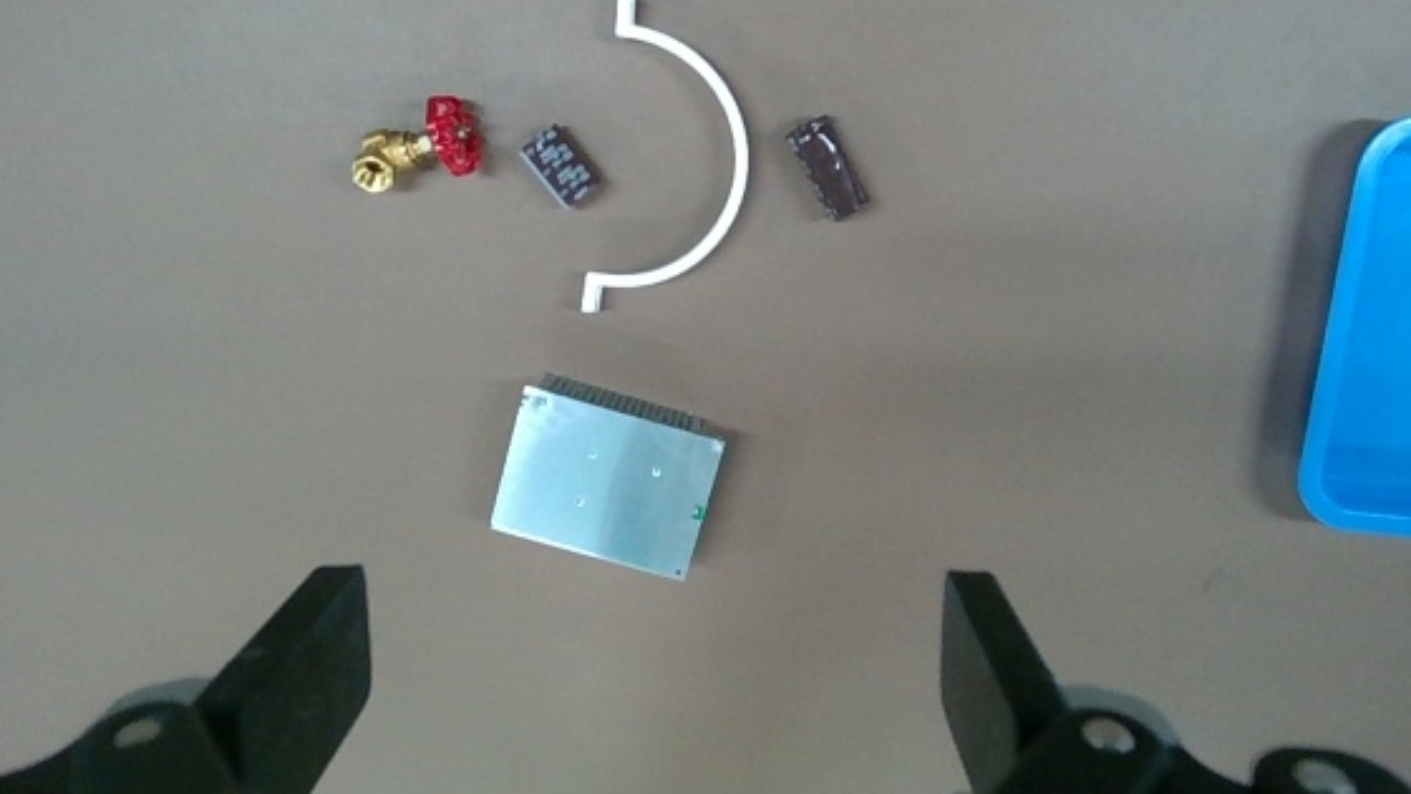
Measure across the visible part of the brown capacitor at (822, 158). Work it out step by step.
Real span ≈ 6.5 cm
Edges: (804, 122), (853, 216)
Apparent span = √((853 − 804)² + (216 − 122)²) = 106 px
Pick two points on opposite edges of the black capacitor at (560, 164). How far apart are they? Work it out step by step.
Real span ≈ 5.1 cm
Edges: (536, 133), (586, 199)
Apparent span = √((586 − 536)² + (199 − 133)²) = 83 px
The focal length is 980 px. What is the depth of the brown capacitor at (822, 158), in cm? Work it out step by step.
Distance = focal length × real span / apparent span = 980 × 6.5 / 106 = 60.1 cm
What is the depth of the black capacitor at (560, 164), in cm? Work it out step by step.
Distance = focal length × real span / apparent span = 980 × 5.1 / 83 = 60.2 cm
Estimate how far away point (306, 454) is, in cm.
65.8
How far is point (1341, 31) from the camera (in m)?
0.604
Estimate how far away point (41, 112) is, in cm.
62.7
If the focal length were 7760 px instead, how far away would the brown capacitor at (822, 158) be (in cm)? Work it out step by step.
Distance = focal length × real span / apparent span = 7760 × 6.5 / 106 = 475.8 cm
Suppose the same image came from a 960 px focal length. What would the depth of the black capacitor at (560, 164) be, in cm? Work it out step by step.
Distance = focal length × real span / apparent span = 960 × 5.1 / 83 = 59.0 cm
